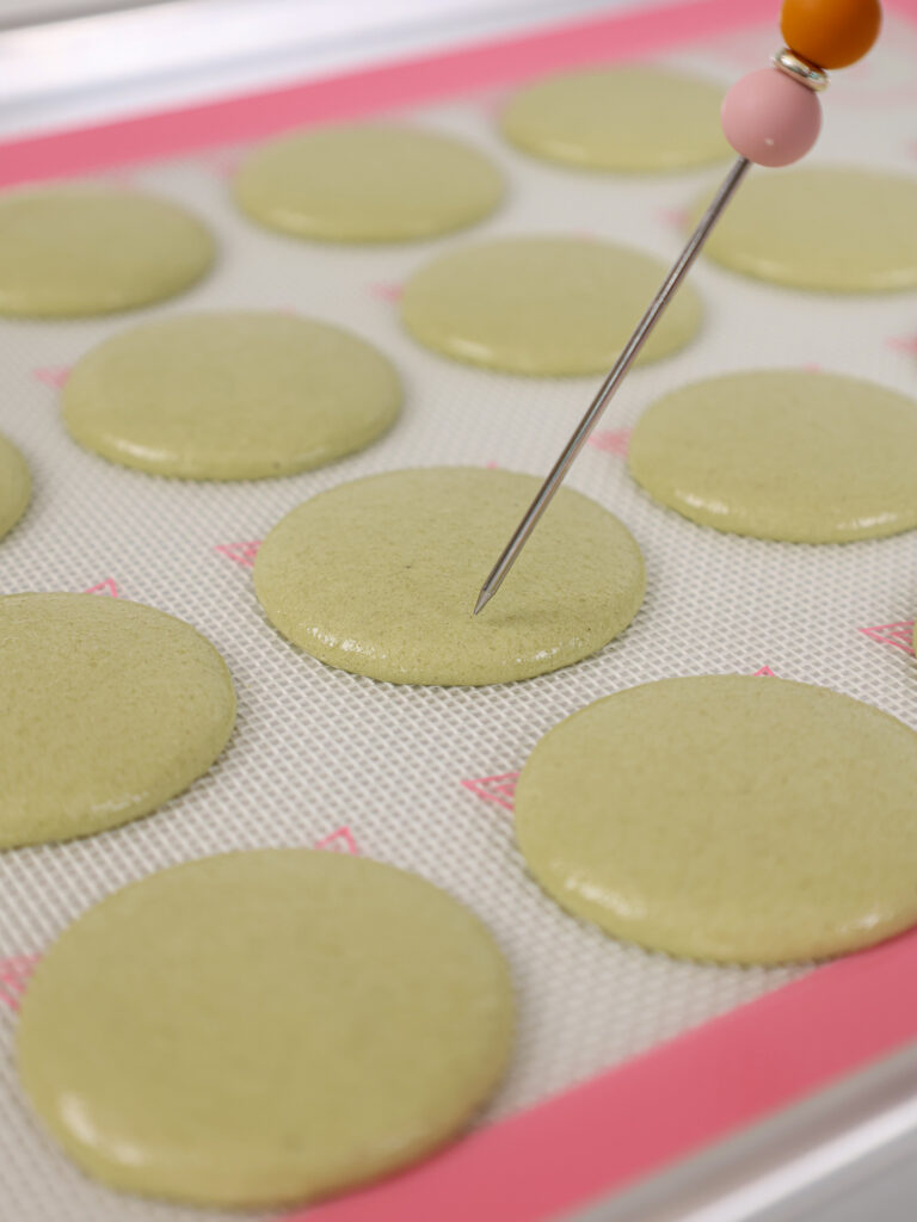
Question: How much is the distance from the thin metal needle shaft at (610,388) to the pink bead at (770,117)?
Answer: 5.0 cm.

Question: I'd like the distance from the camera to the pink bead at (770,117).
Answer: 28.3 cm.

Question: How far back from the lens is the spot at (229,432)?
Answer: 39.9 cm.

Question: Please report the distance between the lens and the thin metal needle shaft.
Answer: 31.8 cm.

Question: What's the camera depth reading for the spot at (554,771)?
Answer: 31.9 cm.

Question: Estimate the distance from the camera to the spot at (112,618).
Answer: 35.1 cm.

